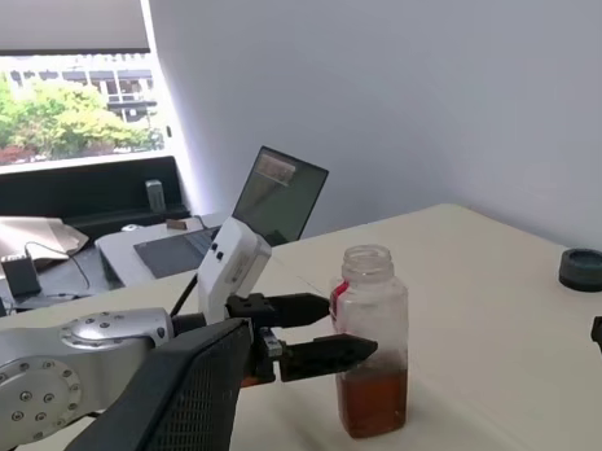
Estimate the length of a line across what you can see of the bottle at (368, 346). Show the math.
True size ≈ 15.6 cm
Edge pixels: (368, 245), (368, 437)
Apparent size = 437 - 245 = 192 px
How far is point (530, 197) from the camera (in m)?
0.771
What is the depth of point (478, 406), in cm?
44.5
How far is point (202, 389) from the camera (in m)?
0.076
